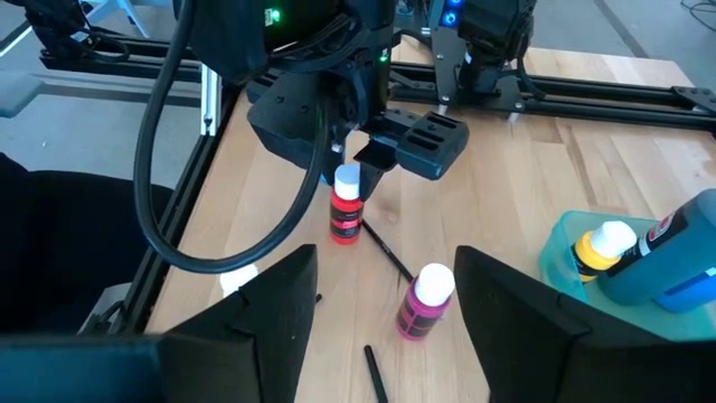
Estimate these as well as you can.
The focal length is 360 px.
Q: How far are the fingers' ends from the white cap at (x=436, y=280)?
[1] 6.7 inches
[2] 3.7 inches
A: [1]
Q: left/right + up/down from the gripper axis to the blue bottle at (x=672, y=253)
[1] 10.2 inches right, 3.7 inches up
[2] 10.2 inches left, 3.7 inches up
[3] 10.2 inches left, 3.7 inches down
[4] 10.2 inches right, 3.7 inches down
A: [4]
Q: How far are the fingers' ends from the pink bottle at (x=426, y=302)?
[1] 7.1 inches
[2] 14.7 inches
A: [1]
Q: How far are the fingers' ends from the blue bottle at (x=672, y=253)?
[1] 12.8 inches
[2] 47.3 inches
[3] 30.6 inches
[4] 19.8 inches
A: [1]
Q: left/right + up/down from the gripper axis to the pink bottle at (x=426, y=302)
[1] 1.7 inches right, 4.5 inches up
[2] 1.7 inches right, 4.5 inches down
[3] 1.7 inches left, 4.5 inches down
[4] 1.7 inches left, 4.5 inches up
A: [2]
